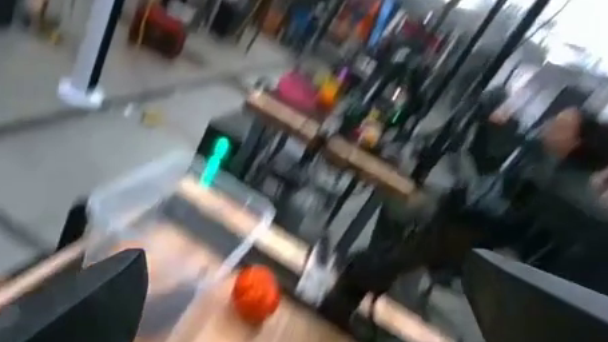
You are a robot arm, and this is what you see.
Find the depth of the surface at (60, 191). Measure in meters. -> 2.01
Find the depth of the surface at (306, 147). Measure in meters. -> 1.77
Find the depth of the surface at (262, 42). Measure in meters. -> 5.57
